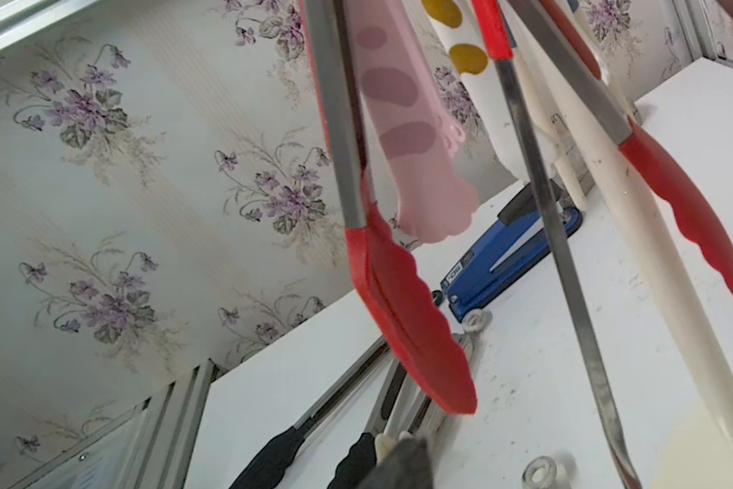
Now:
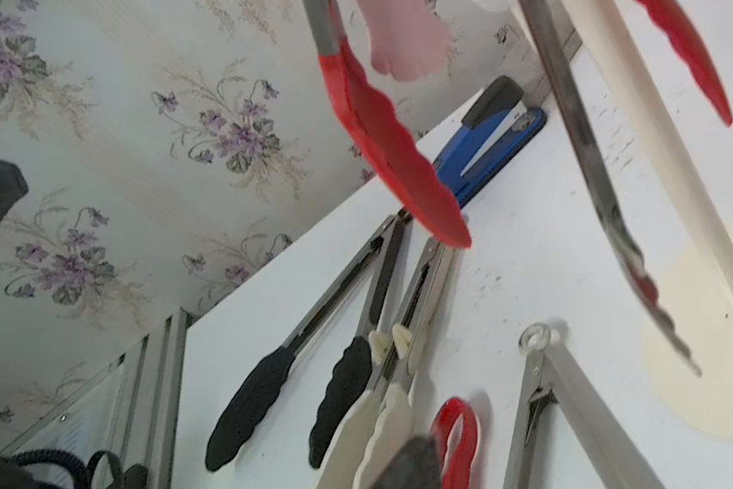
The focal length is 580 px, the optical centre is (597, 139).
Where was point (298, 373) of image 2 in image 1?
[305, 457]
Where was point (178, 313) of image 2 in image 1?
[206, 364]
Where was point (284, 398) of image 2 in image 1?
[287, 482]
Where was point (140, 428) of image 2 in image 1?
[148, 487]
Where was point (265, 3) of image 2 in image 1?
hidden
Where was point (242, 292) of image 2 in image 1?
[268, 353]
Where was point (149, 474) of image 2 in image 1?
out of view
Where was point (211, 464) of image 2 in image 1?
out of view
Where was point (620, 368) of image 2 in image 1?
out of view
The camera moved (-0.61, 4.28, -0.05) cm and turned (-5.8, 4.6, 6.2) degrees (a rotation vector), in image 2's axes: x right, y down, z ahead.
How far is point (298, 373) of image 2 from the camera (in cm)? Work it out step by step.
Same point in image 1: (305, 457)
Lens distortion: small, but non-square pixels can throw off triangulation
Depth ≈ 50.3 cm
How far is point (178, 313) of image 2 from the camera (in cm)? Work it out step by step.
Same point in image 1: (206, 364)
Lens distortion: small, but non-square pixels can throw off triangulation
Depth ≈ 67.3 cm
